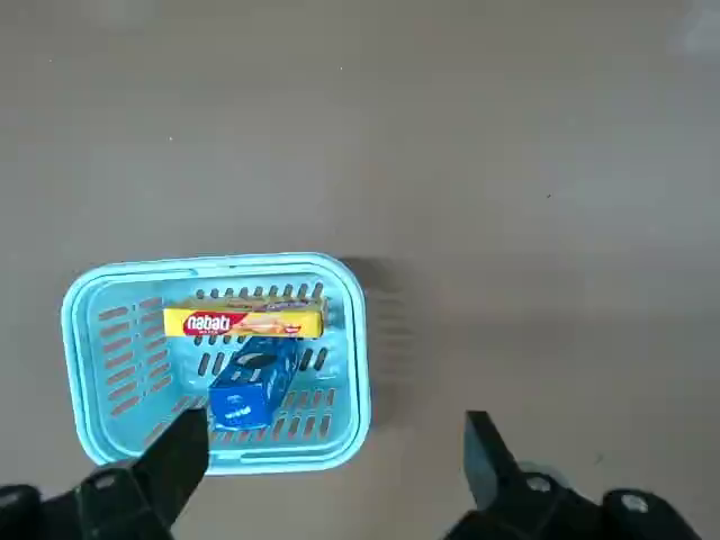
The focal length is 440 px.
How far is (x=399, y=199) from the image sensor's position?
61.2 cm

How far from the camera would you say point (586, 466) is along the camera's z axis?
64.5 cm

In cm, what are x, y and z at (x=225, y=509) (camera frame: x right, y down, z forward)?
(-21.1, 36.1, 67.1)

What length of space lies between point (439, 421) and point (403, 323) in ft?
0.516

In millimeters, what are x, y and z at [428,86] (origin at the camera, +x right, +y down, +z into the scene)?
(90, -260, 594)

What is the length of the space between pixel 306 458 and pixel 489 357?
30.5 centimetres

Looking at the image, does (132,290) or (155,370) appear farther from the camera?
(155,370)

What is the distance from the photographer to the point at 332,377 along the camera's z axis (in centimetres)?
63.9

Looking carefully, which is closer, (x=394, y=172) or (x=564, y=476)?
(x=394, y=172)

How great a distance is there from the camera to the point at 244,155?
0.613 m

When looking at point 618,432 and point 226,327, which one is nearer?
point 226,327

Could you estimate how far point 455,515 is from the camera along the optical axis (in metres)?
0.660

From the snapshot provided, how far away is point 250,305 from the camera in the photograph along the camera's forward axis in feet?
1.888

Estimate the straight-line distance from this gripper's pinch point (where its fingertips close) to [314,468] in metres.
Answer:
0.349

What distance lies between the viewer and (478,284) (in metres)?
0.621

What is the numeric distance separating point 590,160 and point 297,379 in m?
0.516

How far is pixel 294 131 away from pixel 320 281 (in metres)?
0.214

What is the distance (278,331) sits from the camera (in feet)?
1.755

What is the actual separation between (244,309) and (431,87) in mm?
390

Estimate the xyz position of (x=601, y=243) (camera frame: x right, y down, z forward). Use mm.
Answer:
(336, -46, 609)

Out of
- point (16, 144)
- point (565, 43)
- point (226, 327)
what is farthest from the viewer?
point (16, 144)

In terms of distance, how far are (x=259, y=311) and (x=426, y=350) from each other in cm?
24.7

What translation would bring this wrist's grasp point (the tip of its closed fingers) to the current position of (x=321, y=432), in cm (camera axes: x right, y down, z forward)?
(-3.9, 13.2, 35.2)

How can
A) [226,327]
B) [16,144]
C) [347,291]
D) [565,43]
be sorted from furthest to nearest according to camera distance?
[16,144] > [565,43] > [226,327] > [347,291]

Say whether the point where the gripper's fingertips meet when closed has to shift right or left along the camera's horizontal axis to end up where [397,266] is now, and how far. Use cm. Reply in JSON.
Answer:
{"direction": "right", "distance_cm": 5.9}

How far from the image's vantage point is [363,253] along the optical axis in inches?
24.49

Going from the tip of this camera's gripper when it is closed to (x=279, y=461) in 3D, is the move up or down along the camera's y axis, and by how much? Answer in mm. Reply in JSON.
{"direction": "down", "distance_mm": 150}
